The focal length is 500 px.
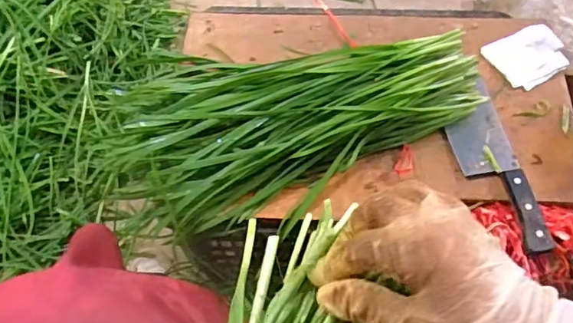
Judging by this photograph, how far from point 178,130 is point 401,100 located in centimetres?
26.4

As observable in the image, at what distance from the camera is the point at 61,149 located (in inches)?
35.15

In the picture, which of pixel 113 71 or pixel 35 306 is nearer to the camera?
pixel 35 306

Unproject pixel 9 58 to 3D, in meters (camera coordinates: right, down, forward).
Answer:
(-0.491, -0.183, 0.900)

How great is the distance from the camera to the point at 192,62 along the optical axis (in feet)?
2.207

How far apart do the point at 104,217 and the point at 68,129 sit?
173 millimetres

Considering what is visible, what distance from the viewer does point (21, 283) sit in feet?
1.248

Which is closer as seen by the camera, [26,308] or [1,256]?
[26,308]

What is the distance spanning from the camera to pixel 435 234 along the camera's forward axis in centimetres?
26.5

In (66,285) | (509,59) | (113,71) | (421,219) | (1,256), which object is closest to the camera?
(421,219)

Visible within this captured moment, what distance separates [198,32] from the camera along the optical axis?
2.310ft

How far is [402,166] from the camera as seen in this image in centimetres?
60.1

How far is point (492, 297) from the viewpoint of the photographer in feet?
0.823

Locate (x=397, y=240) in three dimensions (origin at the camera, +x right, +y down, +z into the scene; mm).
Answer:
(60, 42, 270)

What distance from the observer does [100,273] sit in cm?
40.9

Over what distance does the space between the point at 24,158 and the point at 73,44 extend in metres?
0.234

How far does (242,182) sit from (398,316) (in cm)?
33.6

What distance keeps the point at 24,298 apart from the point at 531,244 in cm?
48.3

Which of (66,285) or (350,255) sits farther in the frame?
(66,285)

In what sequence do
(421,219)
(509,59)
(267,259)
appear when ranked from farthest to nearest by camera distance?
(509,59) > (267,259) > (421,219)

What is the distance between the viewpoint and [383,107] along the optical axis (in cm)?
57.5

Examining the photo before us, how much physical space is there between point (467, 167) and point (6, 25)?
2.741 feet

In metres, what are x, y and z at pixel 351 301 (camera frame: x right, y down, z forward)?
(0.037, 0.079, 0.285)
